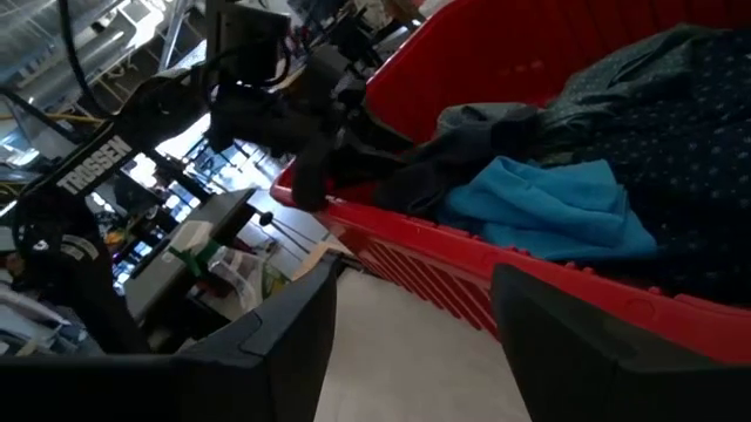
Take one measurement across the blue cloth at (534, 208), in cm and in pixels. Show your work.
Actual span ≈ 14.4 cm
Opposite edges: (443, 205), (633, 212)
Apparent span = √((633 - 443)² + (212 - 205)²) = 190 px
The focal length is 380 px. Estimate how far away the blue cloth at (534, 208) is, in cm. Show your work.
Distance from the camera = focal length · actual span / apparent span = 380 · 14.4 / 190 = 28.8 cm
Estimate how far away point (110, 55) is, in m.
3.601
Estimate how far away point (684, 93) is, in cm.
34.4
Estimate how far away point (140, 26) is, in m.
3.691
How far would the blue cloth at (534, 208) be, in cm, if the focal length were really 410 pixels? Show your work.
Distance from the camera = focal length · actual span / apparent span = 410 · 14.4 / 190 = 31.1 cm
